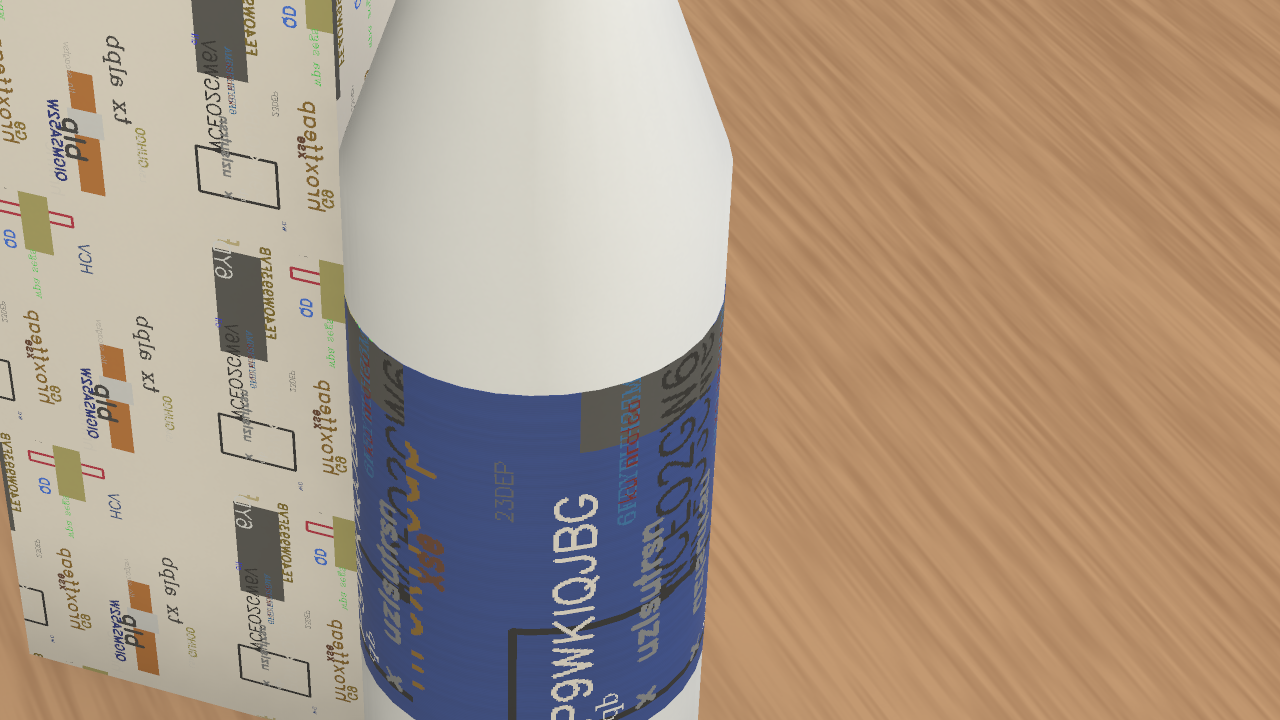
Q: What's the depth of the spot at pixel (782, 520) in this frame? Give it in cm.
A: About 54.3 centimeters from the camera.
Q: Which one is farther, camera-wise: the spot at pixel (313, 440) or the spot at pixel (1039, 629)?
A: The spot at pixel (1039, 629).
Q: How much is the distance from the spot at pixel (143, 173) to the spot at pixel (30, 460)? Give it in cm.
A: Close to 7.5 centimeters.
